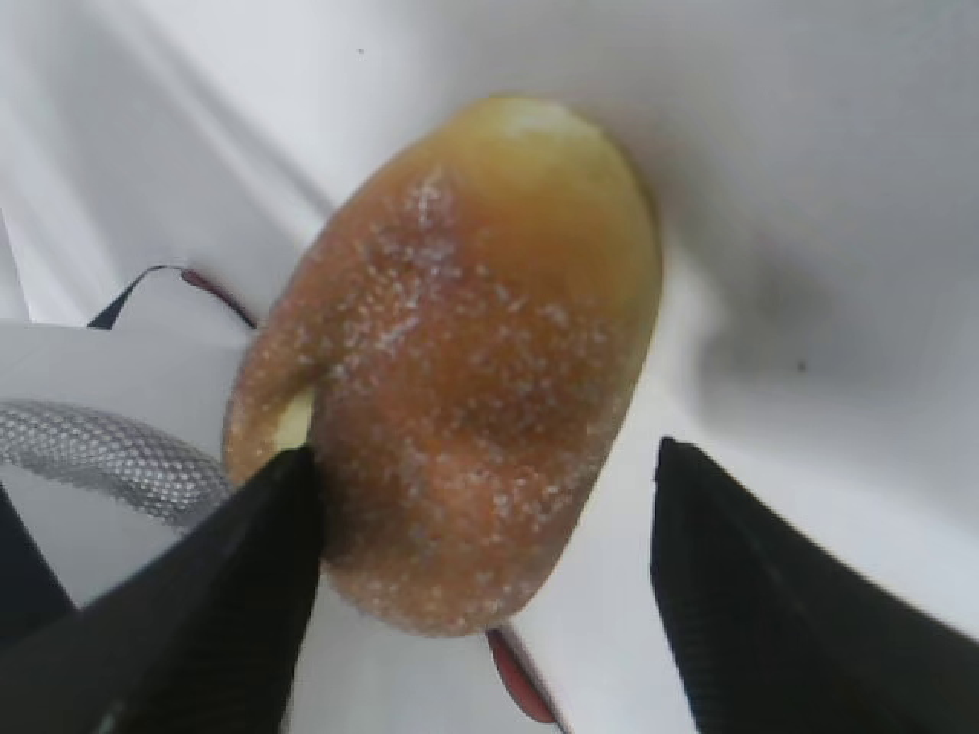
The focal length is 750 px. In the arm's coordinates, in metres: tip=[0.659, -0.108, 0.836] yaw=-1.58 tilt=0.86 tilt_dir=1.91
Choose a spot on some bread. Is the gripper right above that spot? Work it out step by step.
Bread: at (461, 369)
Spot straight below the gripper: (485, 496)
Error right in the picture ~ -0.001 m
Error up in the picture ~ 0.029 m
Picture right, in the arm's axes = (cos(yaw), sin(yaw)) = (cos(-1.58), sin(-1.58)) = (-0.009, -1.000)
Picture up, in the arm's axes = (-sin(yaw), cos(yaw)) = (1.000, -0.009)
Move = error right * picture right + error up * picture up = -0.001 * (-0.009, -1.000) + 0.029 * (1.000, -0.009) = (0.029, 0.001) m
Goal = tip + move = (0.659, -0.108) + (0.029, 0.001) = (0.688, -0.107) m
Distance to move = sqrt(0.029**2 + 0.001**2) = 0.029 m
Lined up (within 0.02 m)? 0.029 >= 0.02, so no
